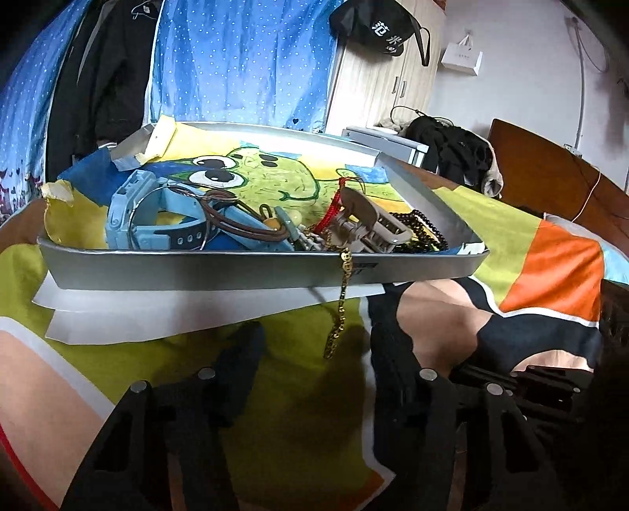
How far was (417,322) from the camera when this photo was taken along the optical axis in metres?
0.163

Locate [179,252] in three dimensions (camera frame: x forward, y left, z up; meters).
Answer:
(0.088, 0.056, 0.005)

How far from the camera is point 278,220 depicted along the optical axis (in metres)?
0.141

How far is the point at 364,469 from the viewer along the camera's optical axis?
88 mm

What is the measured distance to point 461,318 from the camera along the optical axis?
0.601 ft

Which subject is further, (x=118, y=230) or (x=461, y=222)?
(x=461, y=222)

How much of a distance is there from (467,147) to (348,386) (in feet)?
3.073

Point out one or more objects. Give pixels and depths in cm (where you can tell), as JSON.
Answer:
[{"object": "pale blue watch", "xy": [129, 212], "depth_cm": 8.9}, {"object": "shallow grey tray", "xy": [196, 271], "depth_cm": 9.7}, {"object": "gold chain", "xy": [342, 298]}, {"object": "bedspread", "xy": [275, 393], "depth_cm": 9.6}]

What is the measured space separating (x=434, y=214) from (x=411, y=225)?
0.200 ft

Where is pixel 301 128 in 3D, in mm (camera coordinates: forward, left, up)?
(755, 51, 481)

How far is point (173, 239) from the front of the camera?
10.5cm

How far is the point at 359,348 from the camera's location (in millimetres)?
124

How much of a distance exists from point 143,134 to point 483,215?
0.553 meters

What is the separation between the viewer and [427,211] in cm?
26.7

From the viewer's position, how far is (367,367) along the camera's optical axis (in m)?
0.116

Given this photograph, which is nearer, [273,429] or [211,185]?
[273,429]

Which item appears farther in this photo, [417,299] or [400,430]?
[417,299]

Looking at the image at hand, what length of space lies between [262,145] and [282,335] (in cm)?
26.3
